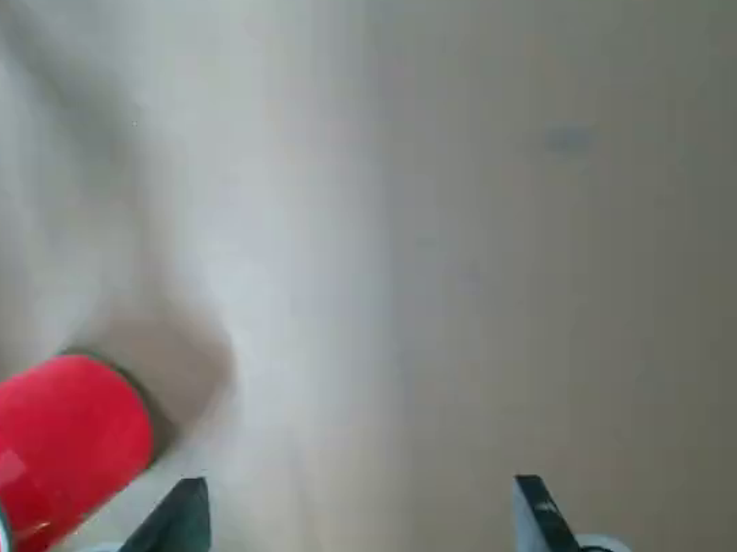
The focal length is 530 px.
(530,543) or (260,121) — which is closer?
(530,543)

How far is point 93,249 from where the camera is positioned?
0.638 meters

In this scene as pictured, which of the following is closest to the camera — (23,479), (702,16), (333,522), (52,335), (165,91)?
(702,16)

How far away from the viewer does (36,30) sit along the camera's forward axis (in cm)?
59.7

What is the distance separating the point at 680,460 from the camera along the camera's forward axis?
0.518 metres

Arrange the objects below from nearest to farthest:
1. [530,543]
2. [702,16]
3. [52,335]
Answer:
[530,543]
[702,16]
[52,335]

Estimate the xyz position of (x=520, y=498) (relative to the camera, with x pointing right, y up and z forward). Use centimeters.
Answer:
(3.9, -5.7, 13.0)

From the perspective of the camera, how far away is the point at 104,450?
58.2 cm

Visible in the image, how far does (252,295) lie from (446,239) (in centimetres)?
22.8

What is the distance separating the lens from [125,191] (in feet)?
2.004

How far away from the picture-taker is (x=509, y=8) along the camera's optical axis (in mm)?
476

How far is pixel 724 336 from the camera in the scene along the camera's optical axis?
0.485 m

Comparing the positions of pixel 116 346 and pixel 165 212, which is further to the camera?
pixel 116 346

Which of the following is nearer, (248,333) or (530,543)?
(530,543)

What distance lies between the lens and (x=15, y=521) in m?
0.482

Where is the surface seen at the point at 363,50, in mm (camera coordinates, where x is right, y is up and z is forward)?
(-4, 217, 516)

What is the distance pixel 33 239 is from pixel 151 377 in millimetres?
218

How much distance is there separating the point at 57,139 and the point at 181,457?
1.334 ft

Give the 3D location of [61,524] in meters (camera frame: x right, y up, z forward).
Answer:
(-0.308, -0.250, 0.531)

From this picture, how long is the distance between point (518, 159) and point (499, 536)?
0.420m

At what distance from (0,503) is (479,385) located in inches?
18.15

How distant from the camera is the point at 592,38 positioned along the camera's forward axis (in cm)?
46.4

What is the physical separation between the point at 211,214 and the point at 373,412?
285 millimetres
